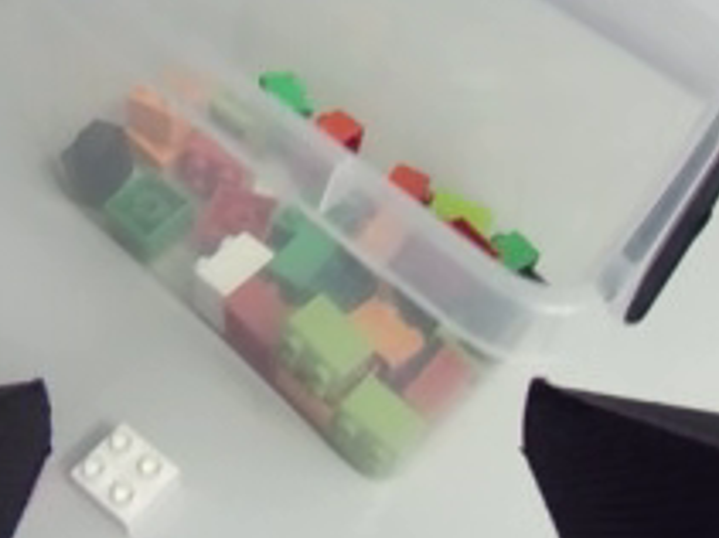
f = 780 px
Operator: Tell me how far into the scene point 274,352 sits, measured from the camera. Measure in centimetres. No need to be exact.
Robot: It's roughly 32 cm from the lens.
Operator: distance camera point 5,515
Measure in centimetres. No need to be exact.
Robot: Maybe 9 cm.
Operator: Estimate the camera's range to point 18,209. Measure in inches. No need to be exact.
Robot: 15 in, roughly.
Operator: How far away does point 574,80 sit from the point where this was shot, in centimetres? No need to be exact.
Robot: The camera is 32 cm from point 574,80.
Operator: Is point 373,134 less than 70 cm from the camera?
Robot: Yes
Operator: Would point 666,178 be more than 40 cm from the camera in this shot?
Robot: No
